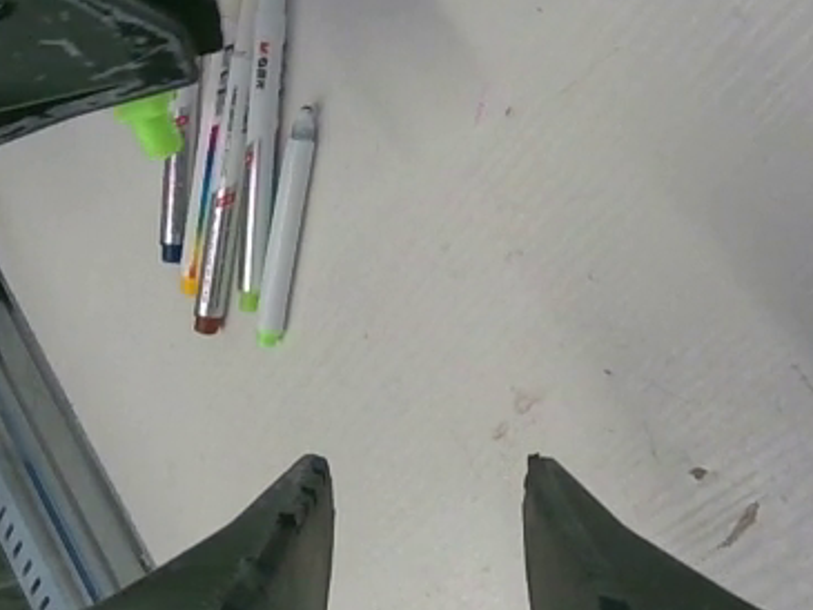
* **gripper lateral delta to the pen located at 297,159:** 4.5 cm to the left.
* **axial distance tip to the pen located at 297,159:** 15.3 cm.
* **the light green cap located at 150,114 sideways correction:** 6.3 cm to the left.
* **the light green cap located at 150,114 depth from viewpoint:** 19.2 cm.
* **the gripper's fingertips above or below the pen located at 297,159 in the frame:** Below.
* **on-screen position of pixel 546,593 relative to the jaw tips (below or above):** Below.
